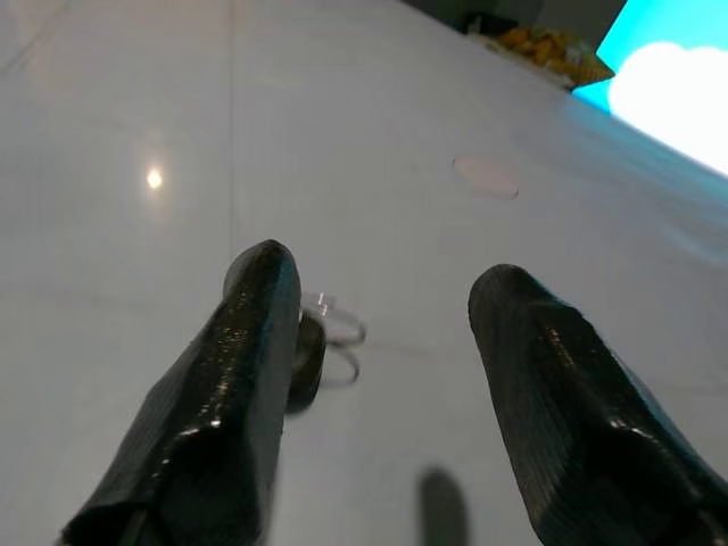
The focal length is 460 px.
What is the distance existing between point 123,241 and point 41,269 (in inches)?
1.09

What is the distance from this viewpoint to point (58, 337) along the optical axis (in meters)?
0.134

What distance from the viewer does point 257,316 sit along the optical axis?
71 millimetres

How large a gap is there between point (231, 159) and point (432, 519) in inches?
7.23

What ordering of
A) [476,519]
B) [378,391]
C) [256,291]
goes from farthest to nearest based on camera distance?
[378,391], [476,519], [256,291]

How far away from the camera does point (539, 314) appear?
7.4 centimetres

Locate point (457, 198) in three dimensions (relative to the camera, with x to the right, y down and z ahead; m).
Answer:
(0.056, -0.040, 0.274)

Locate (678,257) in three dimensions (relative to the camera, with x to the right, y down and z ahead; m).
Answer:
(0.217, -0.005, 0.313)

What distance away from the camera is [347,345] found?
0.164 m

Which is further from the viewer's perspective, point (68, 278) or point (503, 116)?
point (503, 116)

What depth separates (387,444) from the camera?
0.456ft

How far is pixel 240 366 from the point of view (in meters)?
0.063

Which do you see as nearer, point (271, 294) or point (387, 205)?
point (271, 294)

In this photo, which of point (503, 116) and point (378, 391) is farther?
point (503, 116)

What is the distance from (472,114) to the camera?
401mm

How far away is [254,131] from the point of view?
259mm

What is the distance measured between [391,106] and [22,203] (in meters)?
0.259

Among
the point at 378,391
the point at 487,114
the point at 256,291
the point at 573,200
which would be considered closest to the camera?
the point at 256,291

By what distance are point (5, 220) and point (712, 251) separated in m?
0.427

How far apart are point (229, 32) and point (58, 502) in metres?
0.362

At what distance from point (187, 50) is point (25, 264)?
22.4cm

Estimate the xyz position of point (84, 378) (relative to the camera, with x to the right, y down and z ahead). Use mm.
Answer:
(-78, 32, 128)

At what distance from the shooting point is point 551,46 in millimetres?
1101
